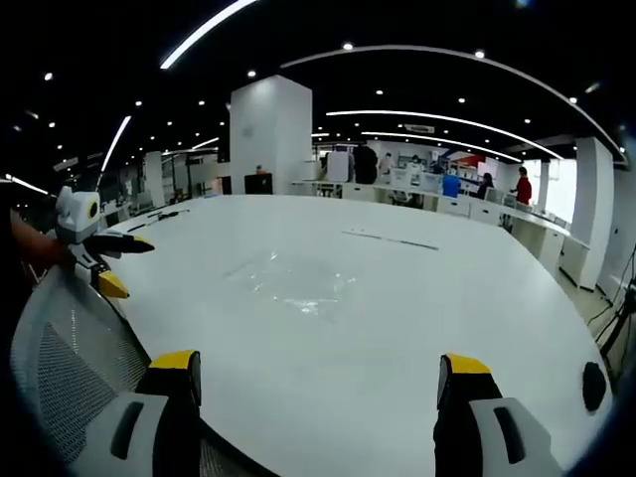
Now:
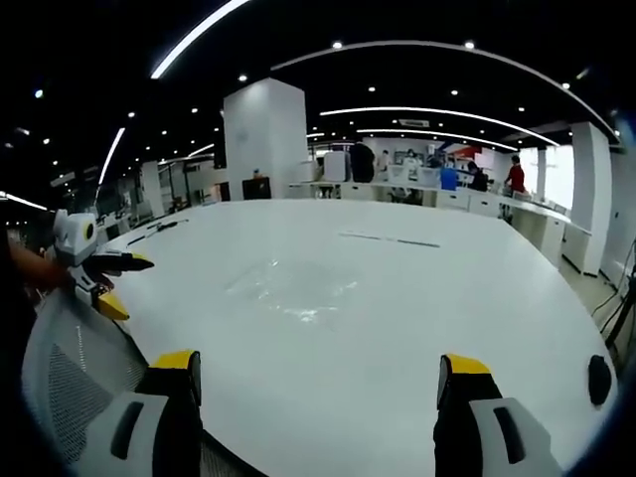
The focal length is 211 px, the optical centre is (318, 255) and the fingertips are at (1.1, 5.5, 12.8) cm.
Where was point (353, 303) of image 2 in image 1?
[354, 300]
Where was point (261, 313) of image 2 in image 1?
[261, 305]
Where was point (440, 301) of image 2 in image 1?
[440, 301]
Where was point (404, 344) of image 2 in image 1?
[404, 340]
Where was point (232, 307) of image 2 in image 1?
[231, 296]
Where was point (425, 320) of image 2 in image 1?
[425, 319]
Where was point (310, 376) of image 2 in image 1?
[309, 368]
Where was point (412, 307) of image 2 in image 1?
[412, 305]
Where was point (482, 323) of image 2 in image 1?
[480, 325]
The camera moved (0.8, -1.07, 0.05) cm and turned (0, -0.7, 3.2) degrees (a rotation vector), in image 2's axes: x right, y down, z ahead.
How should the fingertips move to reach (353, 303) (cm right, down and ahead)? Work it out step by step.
In image 1: (354, 300)
Lens distortion: small
With the camera's turn undone = (354, 300) rotated by (0, 0.7, -3.2) degrees = (359, 298)
Disparity in x = 359 - 353 = 6 px, too small to triangulate
Estimated depth: about 32.5 cm
Right of the camera: about 5.6 cm
Down from the camera: about 7.7 cm
Offset = (right, down, depth) - fingertips = (5.6, 7.7, 32.5) - (1.1, 5.5, 12.8) = (4.5, 2.2, 19.7) cm
Would closing now pinch that exact spot? no
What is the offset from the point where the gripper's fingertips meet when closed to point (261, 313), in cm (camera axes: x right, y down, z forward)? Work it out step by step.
In image 1: (261, 305)
Lens distortion: small
With the camera's turn undone = (261, 305) rotated by (0, 0.7, -3.2) degrees = (267, 308)
Disparity in x = 267 - 261 = 6 px, too small to triangulate
Estimated depth: about 31.4 cm
Right of the camera: about -8.9 cm
Down from the camera: about 9.1 cm
Offset = (right, down, depth) - fingertips = (-8.9, 9.1, 31.4) - (1.1, 5.5, 12.8) = (-10.0, 3.6, 18.6) cm
Would closing now pinch that exact spot? no
